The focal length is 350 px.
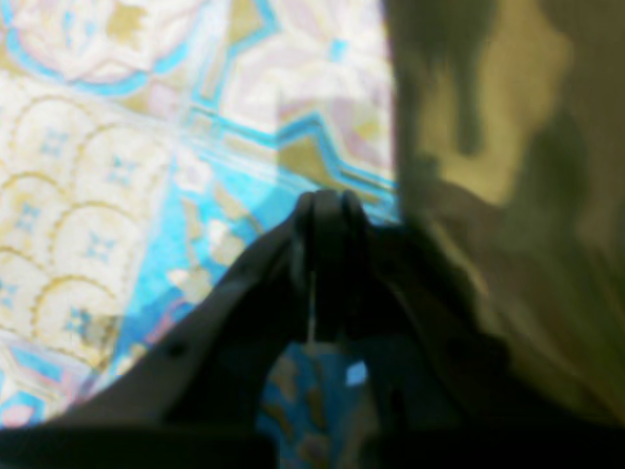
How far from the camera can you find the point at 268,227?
0.113 metres

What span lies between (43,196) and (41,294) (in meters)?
0.033

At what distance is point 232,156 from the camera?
0.369 feet

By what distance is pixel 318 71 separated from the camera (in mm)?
108

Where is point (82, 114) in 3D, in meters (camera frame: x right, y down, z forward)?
(-0.073, -0.038, 0.116)

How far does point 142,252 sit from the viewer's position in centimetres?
11.8

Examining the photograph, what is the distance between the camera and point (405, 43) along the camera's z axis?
0.105 m

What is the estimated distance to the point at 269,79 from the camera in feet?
0.358

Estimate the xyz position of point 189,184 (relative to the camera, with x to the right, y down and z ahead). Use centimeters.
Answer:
(-3.9, -1.6, 11.4)

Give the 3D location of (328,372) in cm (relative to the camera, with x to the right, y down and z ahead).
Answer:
(0.5, 4.4, 11.3)

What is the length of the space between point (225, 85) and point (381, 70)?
48mm

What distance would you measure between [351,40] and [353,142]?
3.0 cm

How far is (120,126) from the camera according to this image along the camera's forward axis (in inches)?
4.54

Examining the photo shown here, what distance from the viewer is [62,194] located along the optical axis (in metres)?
0.119

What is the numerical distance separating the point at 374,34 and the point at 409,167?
4.1cm

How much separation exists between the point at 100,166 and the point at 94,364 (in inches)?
2.63

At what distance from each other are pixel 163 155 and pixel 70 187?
0.033 meters

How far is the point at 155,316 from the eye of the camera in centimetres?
11.9
